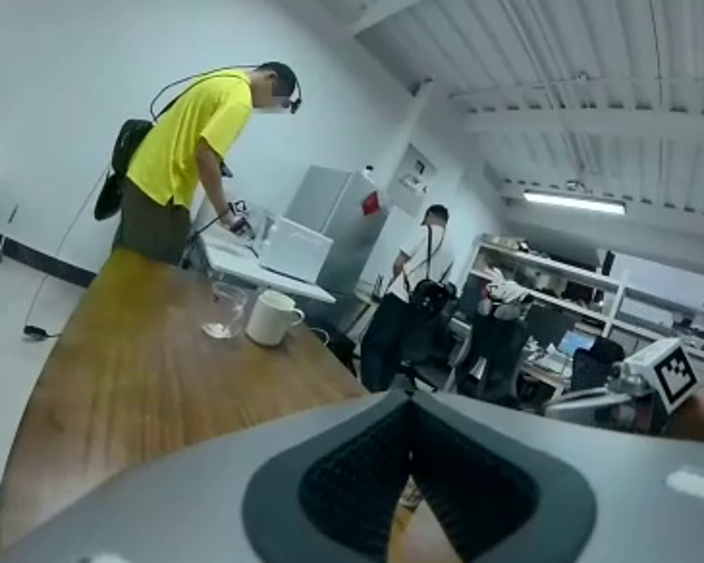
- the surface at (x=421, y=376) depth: 296.0 centimetres
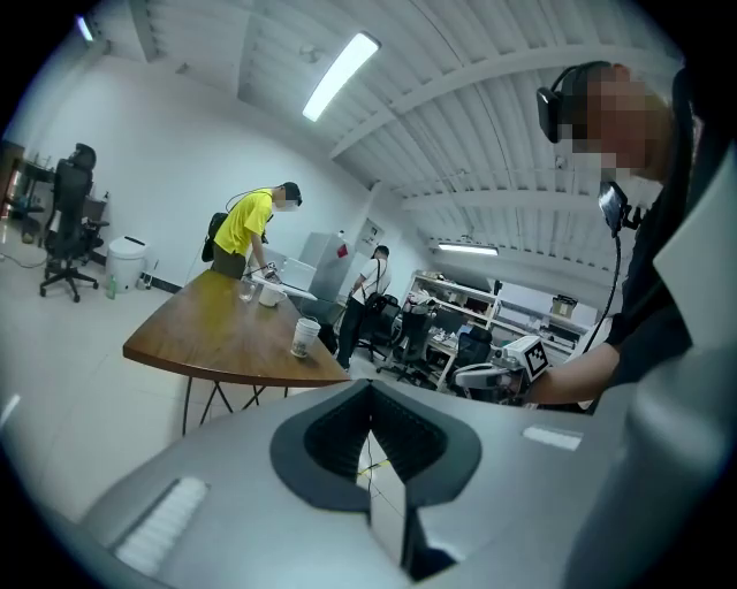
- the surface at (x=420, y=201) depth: 279.6 centimetres
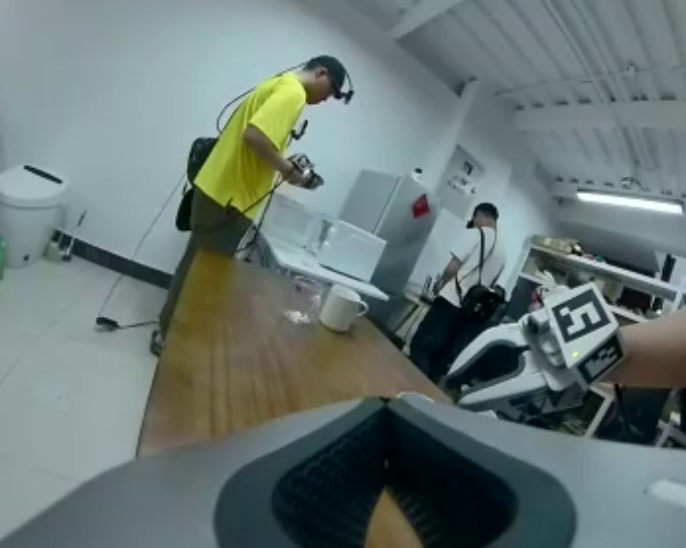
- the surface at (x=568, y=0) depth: 108.2 centimetres
